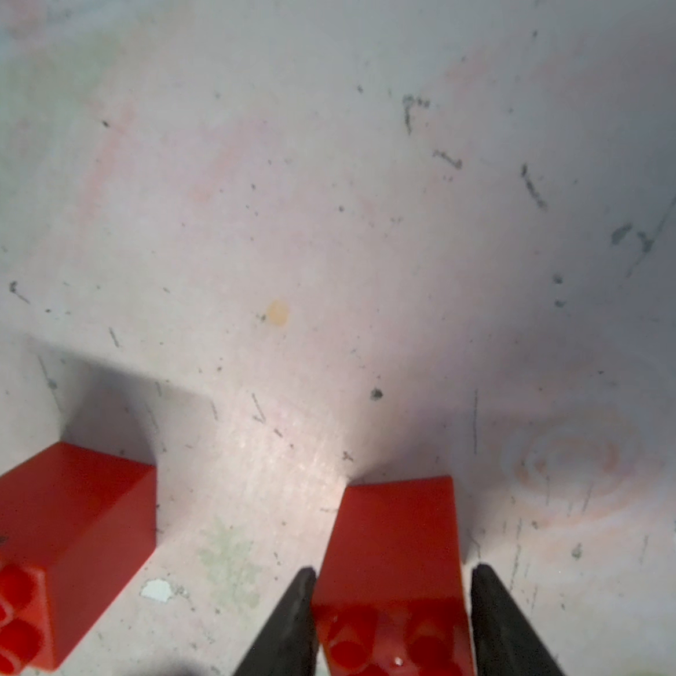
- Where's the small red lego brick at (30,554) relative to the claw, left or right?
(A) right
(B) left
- (B)
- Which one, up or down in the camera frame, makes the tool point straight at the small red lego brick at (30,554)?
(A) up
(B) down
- (A)
